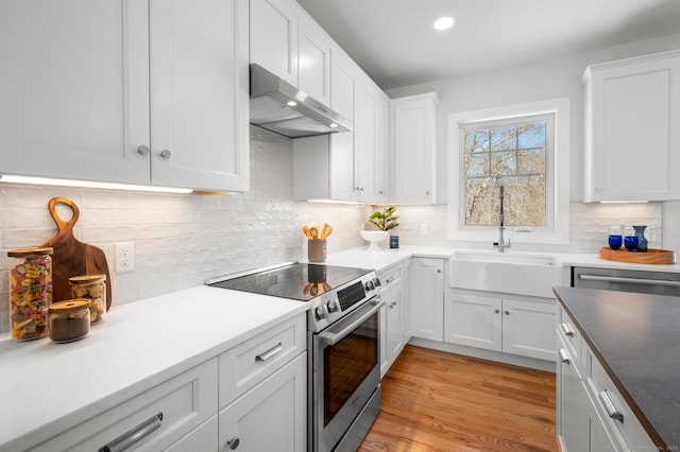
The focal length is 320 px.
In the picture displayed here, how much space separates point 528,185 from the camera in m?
3.13

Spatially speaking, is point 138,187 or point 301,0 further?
point 301,0

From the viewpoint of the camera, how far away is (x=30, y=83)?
0.80 meters

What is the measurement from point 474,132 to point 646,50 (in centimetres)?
142

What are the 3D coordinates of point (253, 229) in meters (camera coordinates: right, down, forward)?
(-0.55, 0.02, 2.01)

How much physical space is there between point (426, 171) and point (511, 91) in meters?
1.11

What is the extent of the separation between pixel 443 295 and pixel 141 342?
2467 millimetres

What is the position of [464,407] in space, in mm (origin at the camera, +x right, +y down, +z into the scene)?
(824, 1202, 2090)

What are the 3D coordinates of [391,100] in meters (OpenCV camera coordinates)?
(0.54, -1.32, 3.33)

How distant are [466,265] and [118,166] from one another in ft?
8.37

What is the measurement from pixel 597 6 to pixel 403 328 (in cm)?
278

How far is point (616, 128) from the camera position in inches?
97.7

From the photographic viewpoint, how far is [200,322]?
3.62ft

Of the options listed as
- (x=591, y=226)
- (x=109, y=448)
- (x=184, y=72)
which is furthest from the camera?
(x=591, y=226)

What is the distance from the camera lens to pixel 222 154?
137 centimetres

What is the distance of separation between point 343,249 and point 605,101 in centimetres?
248

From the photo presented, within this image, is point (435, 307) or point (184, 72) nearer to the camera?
point (184, 72)

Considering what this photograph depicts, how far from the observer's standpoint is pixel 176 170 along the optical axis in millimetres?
1172

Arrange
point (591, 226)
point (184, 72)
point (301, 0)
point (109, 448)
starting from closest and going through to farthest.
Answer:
point (109, 448) → point (184, 72) → point (301, 0) → point (591, 226)

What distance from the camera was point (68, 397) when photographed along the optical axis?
2.13ft

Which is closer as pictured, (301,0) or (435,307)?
(301,0)

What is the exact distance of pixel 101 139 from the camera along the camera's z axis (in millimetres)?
951

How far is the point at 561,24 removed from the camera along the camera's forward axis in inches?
94.9
